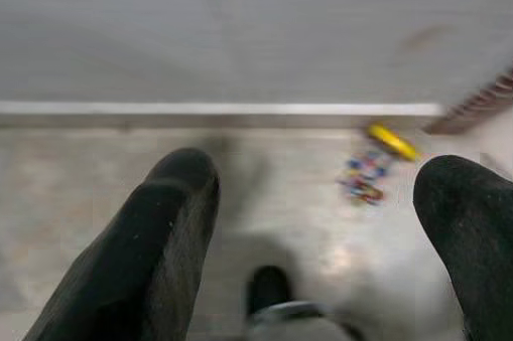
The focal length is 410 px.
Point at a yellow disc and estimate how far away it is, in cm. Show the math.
Position in the image: (379, 132)
Opposite edges: (370, 127), (417, 157)
Apparent span = √((417 - 370)² + (157 - 127)²) = 56 px
True span ≈ 8.0 cm
Depth = focal length · true span / apparent span = 410 · 8.0 / 56 = 58.6 cm
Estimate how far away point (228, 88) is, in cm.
51.4
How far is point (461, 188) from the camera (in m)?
0.083
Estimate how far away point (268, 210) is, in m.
0.661
